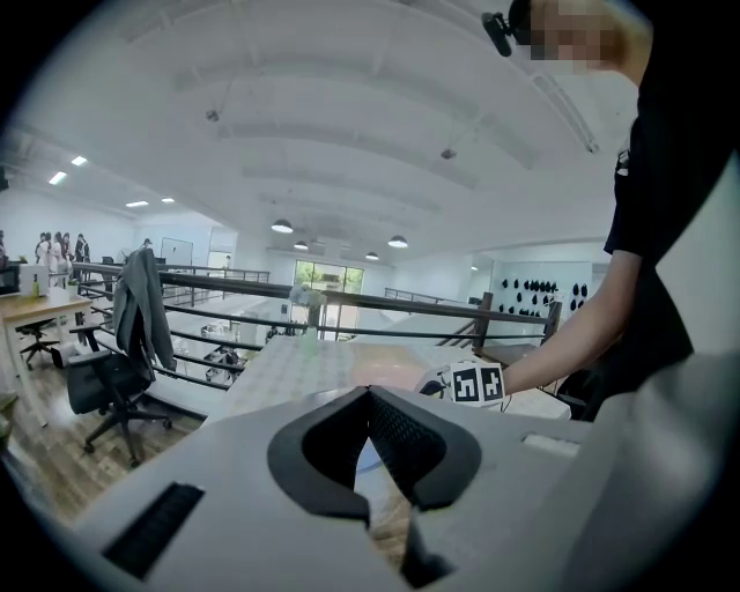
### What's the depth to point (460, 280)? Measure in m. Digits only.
3.98

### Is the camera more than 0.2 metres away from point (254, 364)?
Yes.

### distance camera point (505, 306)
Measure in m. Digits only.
3.91

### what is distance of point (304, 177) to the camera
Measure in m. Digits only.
3.43

